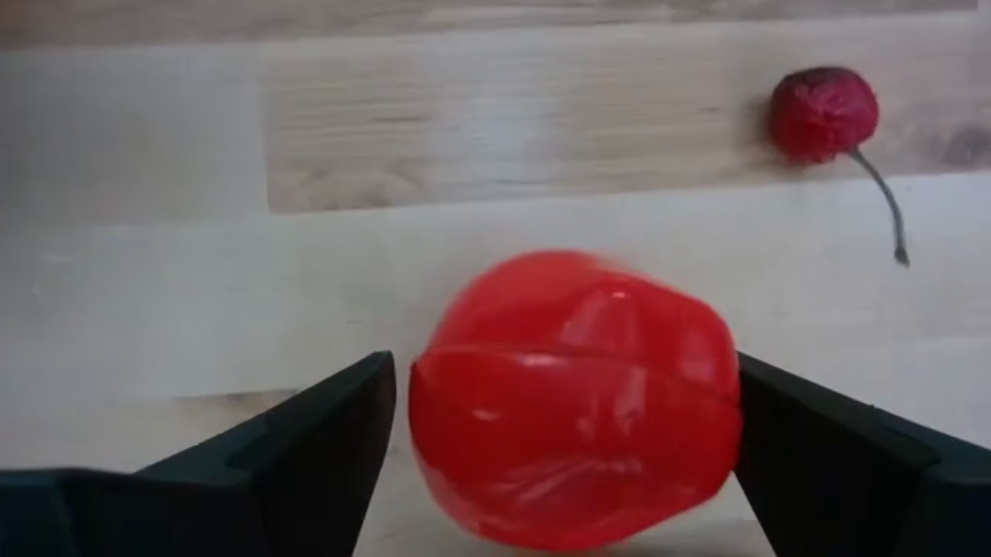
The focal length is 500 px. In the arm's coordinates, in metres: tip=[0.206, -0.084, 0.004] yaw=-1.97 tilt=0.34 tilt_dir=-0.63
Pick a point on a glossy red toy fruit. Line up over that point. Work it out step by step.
Glossy red toy fruit: at (576, 379)
Spot straight below the gripper: (546, 371)
Offset right in the image ≈ -0.001 m
Offset up in the image ≈ 0.005 m
Image right, in the arm's axes = (cos(yaw), sin(yaw)) = (cos(-1.97), sin(-1.97)) = (-0.389, -0.921)
Image up, in the arm's axes = (-sin(yaw), cos(yaw)) = (0.921, -0.389)
Move = offset right × image right + offset up × image up = -0.001 × (-0.389, -0.921) + 0.005 × (0.921, -0.389) = (0.005, -0.001) m
Target = tip + move = (0.206, -0.084) + (0.005, -0.001) = (0.211, -0.085) m
Distance to move = √(0.005² + (-0.001)²) = 0.005 m
Lined up to begin with (within 0.02 m)? 0.005 < 0.02, so yes
